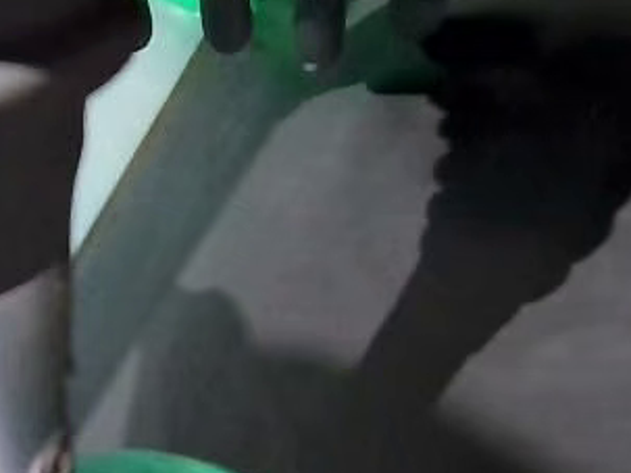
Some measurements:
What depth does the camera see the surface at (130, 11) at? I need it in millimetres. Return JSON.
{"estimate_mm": 61}
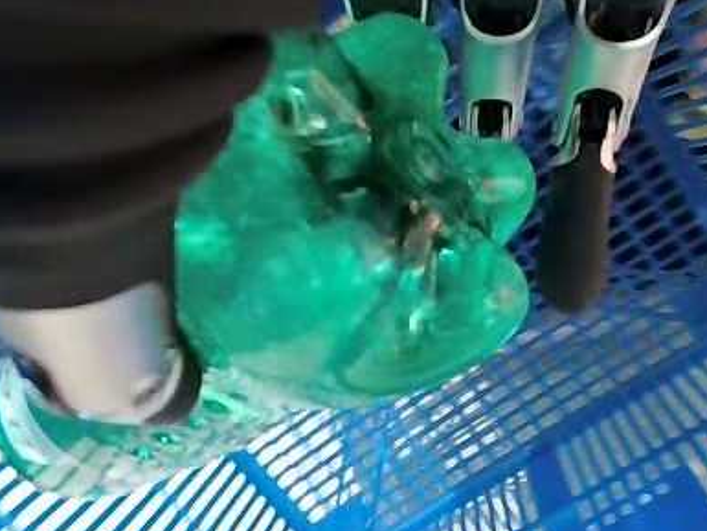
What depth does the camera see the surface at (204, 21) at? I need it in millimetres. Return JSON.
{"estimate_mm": 52}
